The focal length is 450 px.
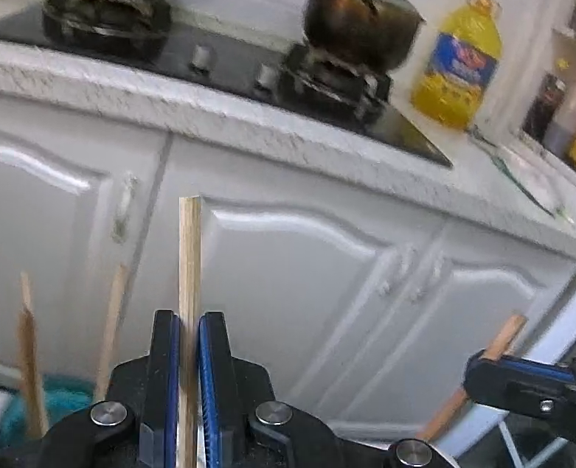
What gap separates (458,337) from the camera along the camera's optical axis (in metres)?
0.904

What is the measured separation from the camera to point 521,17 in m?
1.082

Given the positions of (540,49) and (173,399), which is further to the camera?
(540,49)

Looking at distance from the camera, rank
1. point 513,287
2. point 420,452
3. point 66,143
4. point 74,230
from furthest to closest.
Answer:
point 513,287
point 74,230
point 66,143
point 420,452

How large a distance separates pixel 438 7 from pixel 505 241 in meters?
0.658

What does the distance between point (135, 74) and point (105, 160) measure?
0.394 ft

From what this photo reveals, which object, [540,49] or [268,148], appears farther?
[540,49]

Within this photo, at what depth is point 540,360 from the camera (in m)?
0.945

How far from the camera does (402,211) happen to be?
2.226 feet

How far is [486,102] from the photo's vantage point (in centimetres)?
121.6

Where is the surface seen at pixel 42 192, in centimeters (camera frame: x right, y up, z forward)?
(-33.4, 5.6, 55.6)

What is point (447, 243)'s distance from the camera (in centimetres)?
73.8

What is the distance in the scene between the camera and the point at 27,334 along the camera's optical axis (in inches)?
9.76

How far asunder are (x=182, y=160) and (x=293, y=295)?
0.299 metres

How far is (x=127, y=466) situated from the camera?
0.223 feet

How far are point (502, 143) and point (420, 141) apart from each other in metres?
0.568

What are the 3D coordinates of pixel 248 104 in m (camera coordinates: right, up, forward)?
(-0.049, 0.171, 0.585)

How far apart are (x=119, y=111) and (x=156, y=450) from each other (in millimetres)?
493

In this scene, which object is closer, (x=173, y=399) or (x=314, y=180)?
(x=173, y=399)

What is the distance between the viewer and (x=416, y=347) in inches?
35.16

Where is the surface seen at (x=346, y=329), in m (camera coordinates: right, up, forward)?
(0.110, -0.171, 0.816)

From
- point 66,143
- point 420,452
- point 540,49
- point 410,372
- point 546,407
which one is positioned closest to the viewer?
point 420,452

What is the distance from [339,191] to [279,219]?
0.094 metres
